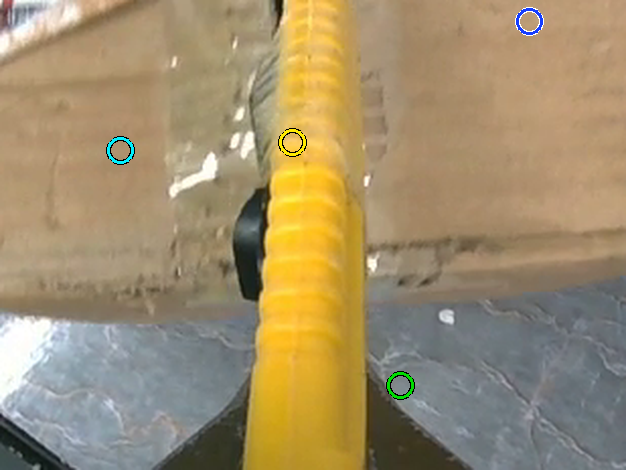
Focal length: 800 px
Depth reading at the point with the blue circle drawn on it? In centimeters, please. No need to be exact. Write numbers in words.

eighteen centimetres

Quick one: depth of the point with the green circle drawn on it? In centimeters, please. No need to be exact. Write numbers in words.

thirty-five centimetres

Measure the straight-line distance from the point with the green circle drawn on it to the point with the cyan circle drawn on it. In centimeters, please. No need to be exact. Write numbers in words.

twenty-two centimetres

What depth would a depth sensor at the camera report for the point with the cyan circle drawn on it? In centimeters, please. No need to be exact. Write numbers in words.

seventeen centimetres

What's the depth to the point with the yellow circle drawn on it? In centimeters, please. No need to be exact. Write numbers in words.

nine centimetres

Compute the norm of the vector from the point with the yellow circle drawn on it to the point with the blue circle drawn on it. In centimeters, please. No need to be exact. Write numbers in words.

eleven centimetres

